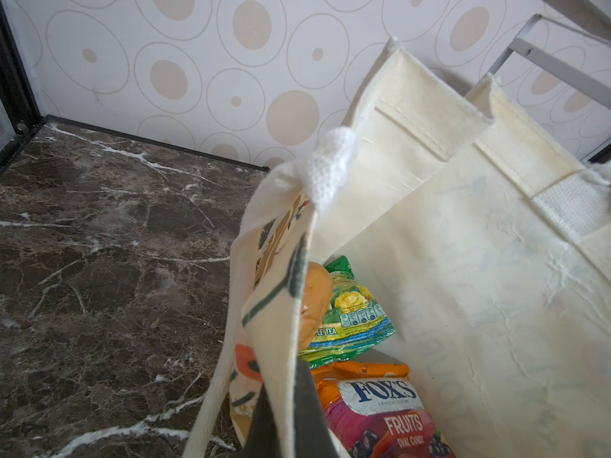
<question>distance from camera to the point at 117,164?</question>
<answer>about 15.1 inches</answer>
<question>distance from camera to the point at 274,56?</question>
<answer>about 16.4 inches</answer>
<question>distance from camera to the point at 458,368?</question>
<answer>about 10.0 inches</answer>
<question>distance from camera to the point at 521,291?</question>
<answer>about 8.5 inches</answer>
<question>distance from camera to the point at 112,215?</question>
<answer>about 13.1 inches</answer>
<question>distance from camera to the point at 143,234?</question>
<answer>about 13.2 inches</answer>
